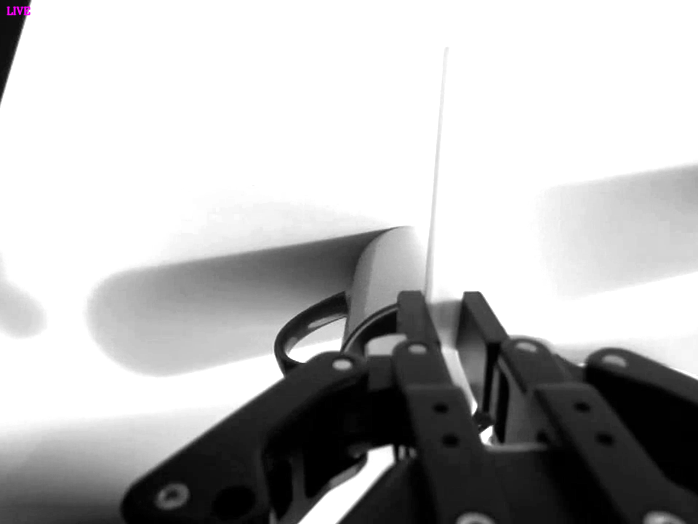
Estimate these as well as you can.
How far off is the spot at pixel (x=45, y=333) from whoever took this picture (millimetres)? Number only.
388

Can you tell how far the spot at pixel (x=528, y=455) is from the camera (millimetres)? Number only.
95

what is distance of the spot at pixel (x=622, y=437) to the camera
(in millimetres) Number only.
90

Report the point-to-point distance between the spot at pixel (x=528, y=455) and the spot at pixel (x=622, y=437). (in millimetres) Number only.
16

